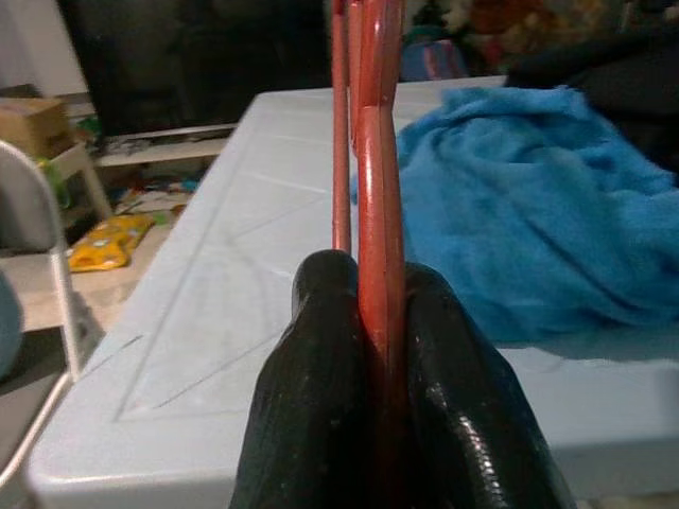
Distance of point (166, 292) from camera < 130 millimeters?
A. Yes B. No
B
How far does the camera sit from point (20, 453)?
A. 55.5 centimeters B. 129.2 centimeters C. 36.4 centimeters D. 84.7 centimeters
A
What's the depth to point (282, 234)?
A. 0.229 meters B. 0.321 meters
B
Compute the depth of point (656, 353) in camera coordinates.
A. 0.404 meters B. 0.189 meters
B
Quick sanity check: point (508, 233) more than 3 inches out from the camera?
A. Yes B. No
A
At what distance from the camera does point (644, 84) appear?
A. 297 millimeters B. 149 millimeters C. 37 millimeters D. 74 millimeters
A
